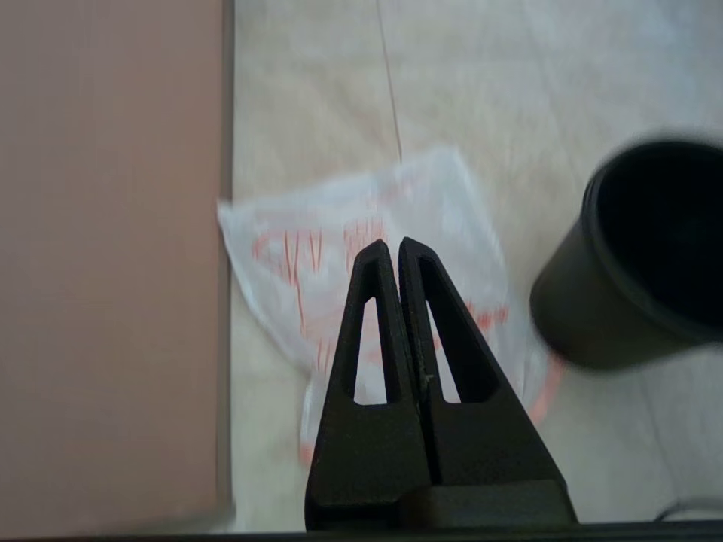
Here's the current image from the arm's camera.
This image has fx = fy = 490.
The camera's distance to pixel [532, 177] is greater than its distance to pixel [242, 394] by 17.5 cm.
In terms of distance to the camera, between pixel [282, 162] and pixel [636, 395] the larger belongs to pixel [282, 162].
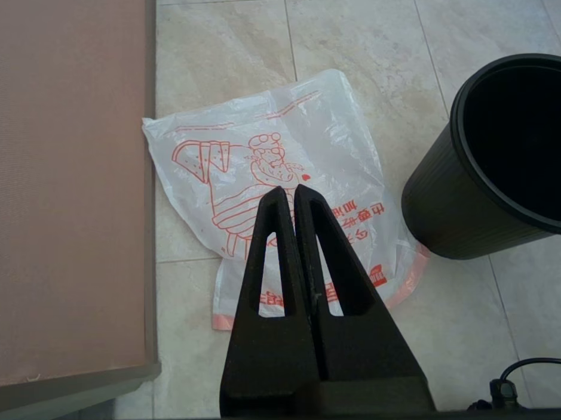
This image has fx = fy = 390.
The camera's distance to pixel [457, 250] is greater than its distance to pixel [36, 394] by 35.6 cm.
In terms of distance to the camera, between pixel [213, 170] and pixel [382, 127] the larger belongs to pixel [382, 127].
